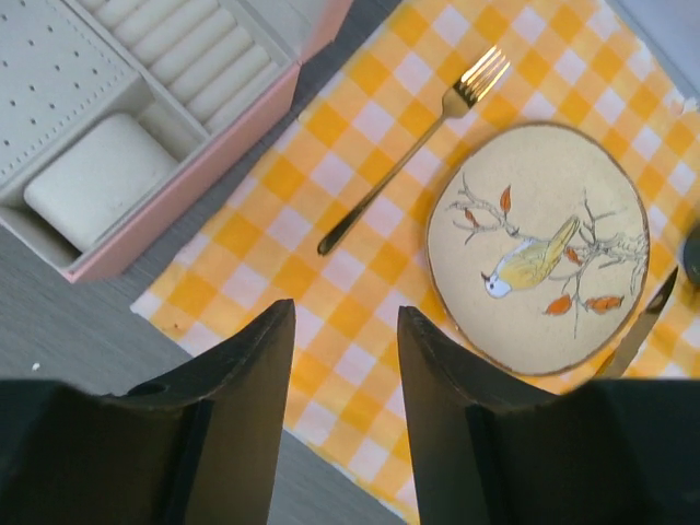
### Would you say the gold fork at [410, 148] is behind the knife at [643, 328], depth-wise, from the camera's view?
No

